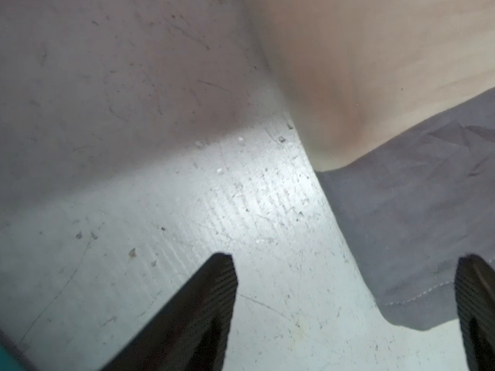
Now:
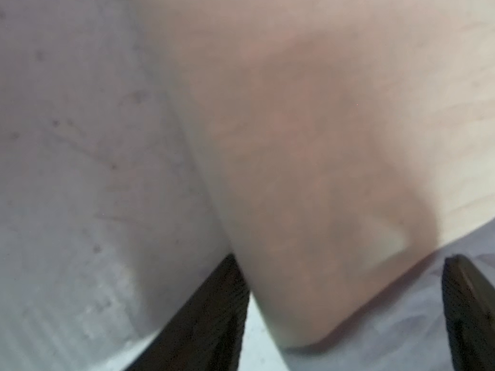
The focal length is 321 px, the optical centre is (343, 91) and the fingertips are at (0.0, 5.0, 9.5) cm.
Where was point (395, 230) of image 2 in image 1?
[397, 95]
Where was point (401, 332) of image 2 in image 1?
[407, 175]
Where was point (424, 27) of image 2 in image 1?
out of view
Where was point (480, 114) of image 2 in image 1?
[461, 8]
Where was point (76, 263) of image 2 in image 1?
[187, 111]
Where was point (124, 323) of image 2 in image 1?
[217, 156]
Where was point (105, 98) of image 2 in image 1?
[201, 1]
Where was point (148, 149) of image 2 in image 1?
[228, 37]
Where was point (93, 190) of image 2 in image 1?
[195, 62]
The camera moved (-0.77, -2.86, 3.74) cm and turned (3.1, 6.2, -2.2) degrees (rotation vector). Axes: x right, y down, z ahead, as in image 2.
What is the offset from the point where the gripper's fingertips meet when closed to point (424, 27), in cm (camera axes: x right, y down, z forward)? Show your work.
Match in image 1: out of view, so can't triangulate
Depth ≈ 8.3 cm
Right of the camera = (x − centre x) × depth / focal length = (424 − 343) × 8.3 / 321 = 2.1 cm
Down from the camera = (y − centre y) × depth / focal length = (27 − 91) × 8.3 / 321 = -1.7 cm
From the fingertips = (right, down, depth) − fingertips = (2.1, -1.7, 8.3) − (0.0, 5.0, 9.5) = (2.1, -6.7, -1.2) cm
Between the fingers? no
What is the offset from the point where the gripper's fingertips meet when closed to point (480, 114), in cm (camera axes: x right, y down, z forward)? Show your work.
Match in image 1: (461, 8)
Lens distortion: small, but non-square pixels can throw off triangulation
Depth ≈ 9.6 cm
Right of the camera = (x − centre x) × depth / focal length = (480 − 343) × 9.6 / 321 = 4.1 cm
Down from the camera = (y − centre y) × depth / focal length = (114 − 91) × 9.6 / 321 = 0.7 cm
From the fingertips = (right, down, depth) − fingertips = (4.1, 0.7, 9.6) − (0.0, 5.0, 9.5) = (4.1, -4.3, 0.1) cm
Between the fingers? no
